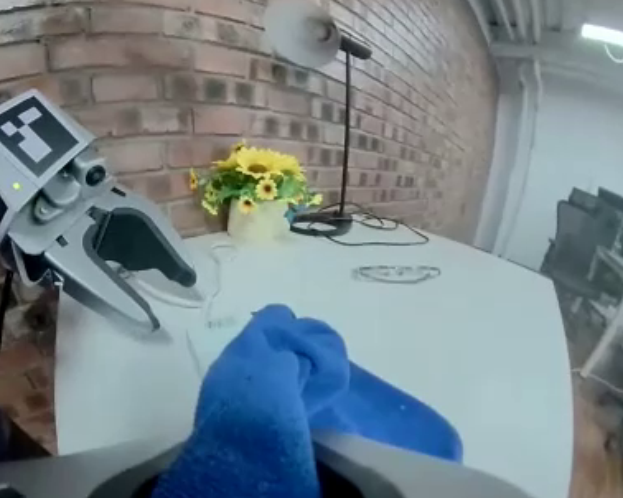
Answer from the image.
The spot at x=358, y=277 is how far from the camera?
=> The depth is 36.0 centimetres.
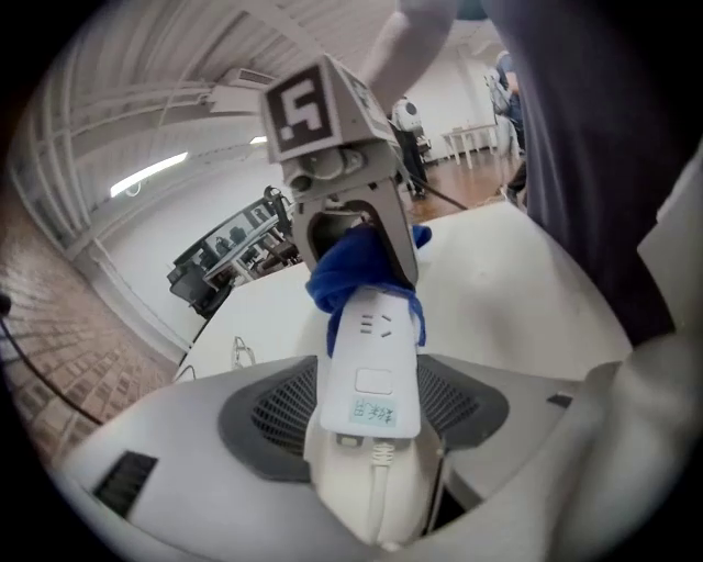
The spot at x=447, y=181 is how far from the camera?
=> The depth is 262.8 centimetres.
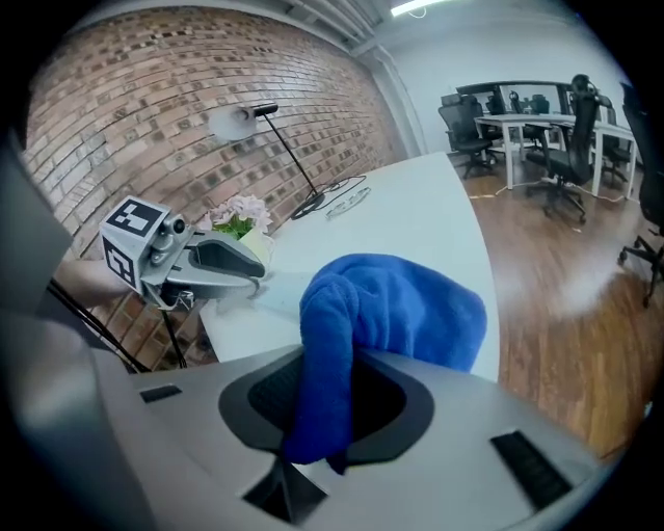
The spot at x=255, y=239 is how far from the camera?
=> The depth is 42.5 centimetres.
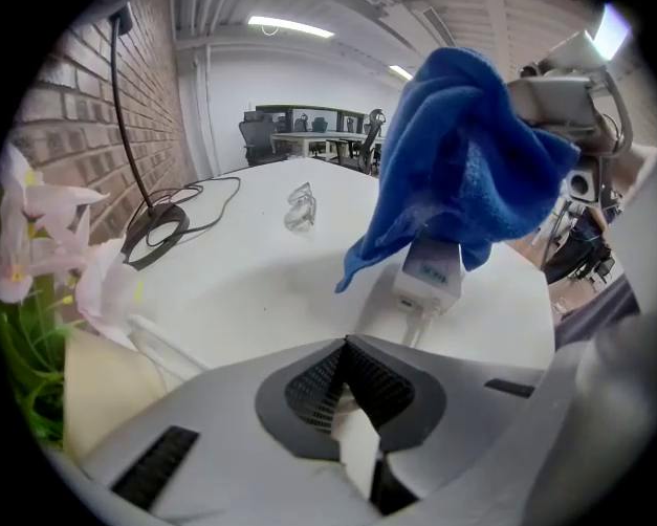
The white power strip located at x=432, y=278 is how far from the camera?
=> The depth is 11.1 centimetres.
